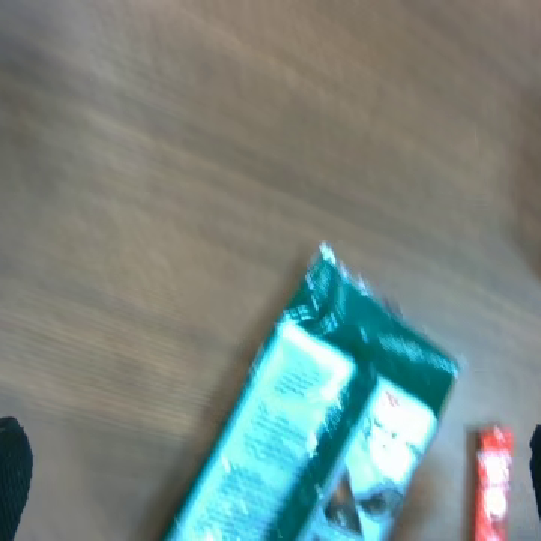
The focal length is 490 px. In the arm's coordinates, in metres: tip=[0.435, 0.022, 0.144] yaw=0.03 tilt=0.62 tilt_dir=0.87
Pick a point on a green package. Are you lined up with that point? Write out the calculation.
Green package: pixel (331, 427)
Where the gripper would land if lowered straight down: (143, 338)
Offset right in the picture ≈ 0.099 m
Offset up in the picture ≈ -0.053 m
Picture right, in the arm's axes = (cos(yaw), sin(yaw)) = (cos(0.03), sin(0.03)) = (1.000, 0.030)
Picture up, in the arm's axes = (-sin(yaw), cos(yaw)) = (-0.030, 1.000)
Move = offset right × picture right + offset up × picture up = 0.099 × (1.000, 0.030) + (-0.053) × (-0.030, 1.000) = (0.101, -0.050) m
Target = tip + move = (0.435, 0.022) + (0.101, -0.050) = (0.536, -0.028) m
Length of the move = √(0.101² + (-0.050)²) = 0.113 m
Lined up (within 0.02 m)? 0.113 ≥ 0.02, so no
